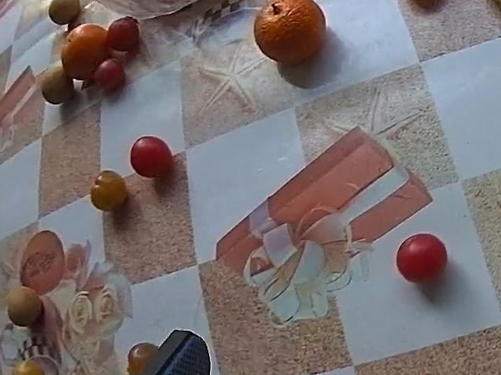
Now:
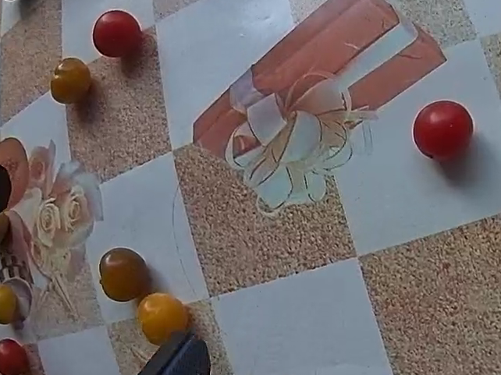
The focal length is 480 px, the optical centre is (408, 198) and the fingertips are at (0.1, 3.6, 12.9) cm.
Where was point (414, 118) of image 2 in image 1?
[397, 247]
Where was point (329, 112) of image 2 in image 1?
[333, 243]
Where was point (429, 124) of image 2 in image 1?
[409, 253]
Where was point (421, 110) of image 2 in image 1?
[403, 241]
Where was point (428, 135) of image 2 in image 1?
[408, 262]
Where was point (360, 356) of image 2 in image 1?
out of view
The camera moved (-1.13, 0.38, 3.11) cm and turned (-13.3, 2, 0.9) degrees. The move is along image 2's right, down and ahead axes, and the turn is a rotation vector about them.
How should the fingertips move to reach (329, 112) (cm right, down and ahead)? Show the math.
Same point in image 1: (333, 243)
Lens distortion: too large to triangulate
Estimated depth ≈ 17.6 cm
Right of the camera = (x − centre x) × depth ÷ focal length = (329 − 408) × 17.6 ÷ 480 = -2.9 cm
Down from the camera = (y − centre y) × depth ÷ focal length = (112 − 198) × 17.6 ÷ 480 = -3.2 cm
From the fingertips = (right, down, depth) − fingertips = (-2.9, -3.2, 17.6) − (0.1, 3.6, 12.9) = (-3.0, -6.8, 4.7) cm
Would the fingertips close on that exact spot? no
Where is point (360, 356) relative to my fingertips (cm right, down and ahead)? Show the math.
Same point in image 1: out of view, so can't triangulate
Estimated depth ≈ 17.2 cm
Right of the camera ≈ -1.8 cm
Down from the camera ≈ 5.9 cm
From the fingertips = (right, down, depth) − fingertips = (-1.8, 5.9, 17.2) − (0.1, 3.6, 12.9) = (-1.9, 2.3, 4.3) cm
Would the fingertips close on that exact spot? no
